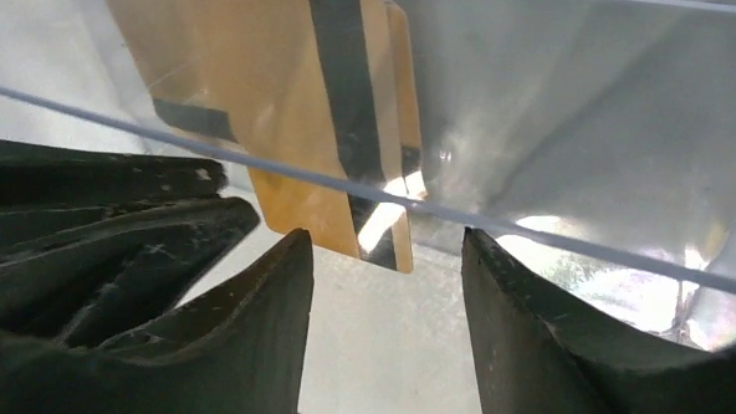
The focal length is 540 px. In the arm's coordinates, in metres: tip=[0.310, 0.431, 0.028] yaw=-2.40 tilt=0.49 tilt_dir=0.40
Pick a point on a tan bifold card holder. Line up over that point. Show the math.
Tan bifold card holder: at (276, 64)
Going straight down, the gripper lands at: (398, 220)
Gap right in the image ≈ -0.032 m
Gap up in the image ≈ 0.045 m
Image right, in the arm's axes = (cos(yaw), sin(yaw)) = (cos(-2.40), sin(-2.40)) = (-0.737, -0.675)
Image up, in the arm's axes = (-sin(yaw), cos(yaw)) = (0.675, -0.737)
Move = gap right · image right + gap up · image up = -0.032 · (-0.737, -0.675) + 0.045 · (0.675, -0.737) = (0.054, -0.012) m
Goal = tip + move = (0.310, 0.431) + (0.054, -0.012) = (0.364, 0.419) m
Length of the move = √(0.054² + (-0.012)²) = 0.055 m
Lined up already (within 0.02 m)? 0.055 ≥ 0.02, so no
